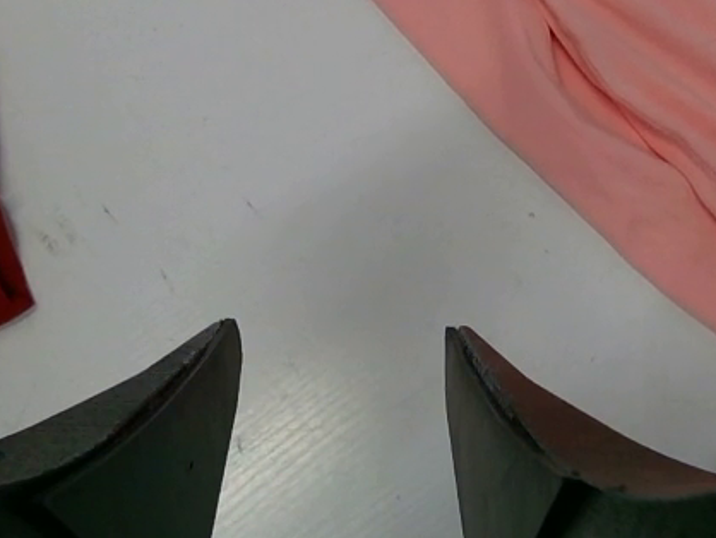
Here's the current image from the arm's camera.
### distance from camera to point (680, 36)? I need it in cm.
About 39.4cm

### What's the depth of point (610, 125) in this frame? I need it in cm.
About 38.5cm

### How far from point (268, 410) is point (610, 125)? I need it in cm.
About 25.2cm

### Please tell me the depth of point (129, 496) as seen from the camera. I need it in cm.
About 8.7cm

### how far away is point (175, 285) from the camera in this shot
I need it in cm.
About 38.6cm

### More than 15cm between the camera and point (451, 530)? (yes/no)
Yes

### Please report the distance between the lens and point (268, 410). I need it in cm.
About 36.2cm

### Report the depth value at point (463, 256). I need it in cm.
About 37.9cm

